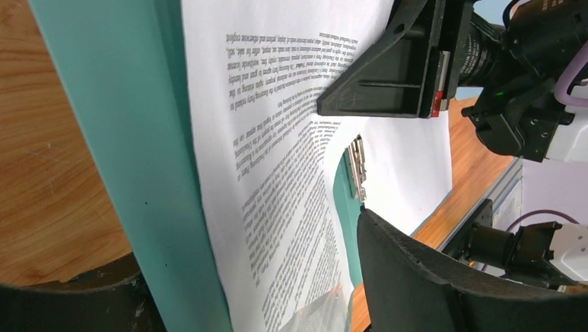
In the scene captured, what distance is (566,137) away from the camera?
287 mm

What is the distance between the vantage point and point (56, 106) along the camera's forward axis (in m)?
0.169

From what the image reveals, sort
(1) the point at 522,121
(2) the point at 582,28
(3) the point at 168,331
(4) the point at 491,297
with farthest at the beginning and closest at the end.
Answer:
(1) the point at 522,121
(2) the point at 582,28
(3) the point at 168,331
(4) the point at 491,297

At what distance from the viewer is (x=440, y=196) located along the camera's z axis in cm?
47.8

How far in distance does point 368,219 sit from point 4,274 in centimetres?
18.2

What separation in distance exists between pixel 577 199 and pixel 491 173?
0.867 feet

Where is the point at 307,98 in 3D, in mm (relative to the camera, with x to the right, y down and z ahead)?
(9, -45, 222)

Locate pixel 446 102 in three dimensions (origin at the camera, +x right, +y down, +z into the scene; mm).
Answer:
(116, -48, 252)

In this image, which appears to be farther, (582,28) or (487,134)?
(487,134)

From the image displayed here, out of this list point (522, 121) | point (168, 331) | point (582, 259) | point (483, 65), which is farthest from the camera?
point (582, 259)

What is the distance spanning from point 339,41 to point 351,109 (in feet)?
0.159

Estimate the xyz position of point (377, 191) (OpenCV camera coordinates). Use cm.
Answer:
(9.3, 2.9, 36.6)

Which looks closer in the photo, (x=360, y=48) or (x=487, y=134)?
(x=360, y=48)

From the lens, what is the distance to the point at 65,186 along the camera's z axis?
175 millimetres

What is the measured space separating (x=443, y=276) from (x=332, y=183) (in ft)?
0.713

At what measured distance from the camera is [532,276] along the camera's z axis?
472 millimetres

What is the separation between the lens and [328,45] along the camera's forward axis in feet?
0.727

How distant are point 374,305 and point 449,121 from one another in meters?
0.420

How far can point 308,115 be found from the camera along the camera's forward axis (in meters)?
0.227

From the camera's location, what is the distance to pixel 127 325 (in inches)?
2.39

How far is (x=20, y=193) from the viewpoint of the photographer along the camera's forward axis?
0.534 feet

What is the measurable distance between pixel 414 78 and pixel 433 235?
1.014 feet

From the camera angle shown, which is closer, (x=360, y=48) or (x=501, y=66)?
(x=360, y=48)
